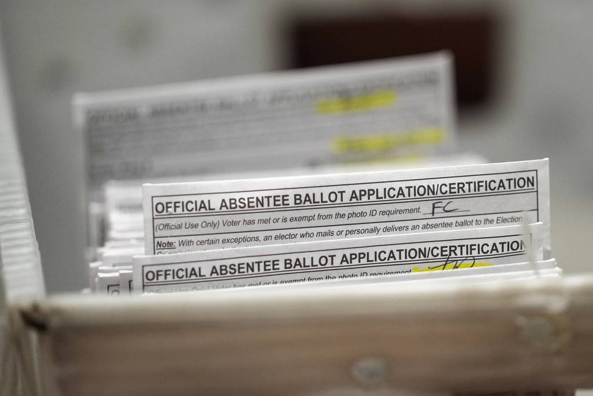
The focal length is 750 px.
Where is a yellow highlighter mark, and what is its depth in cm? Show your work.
Position in the image: (389, 141)
Opposite edges: (332, 146), (445, 134)
Size in the image = √((445 − 332)² + (146 − 134)²) = 114 px
Physical size ≈ 3.4 cm
Distance from the camera = focal length × physical size ÷ size in the image = 750 × 3.4 ÷ 114 = 22.4 cm
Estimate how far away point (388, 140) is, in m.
0.23
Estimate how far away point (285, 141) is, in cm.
22.2
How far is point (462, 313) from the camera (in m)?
0.14
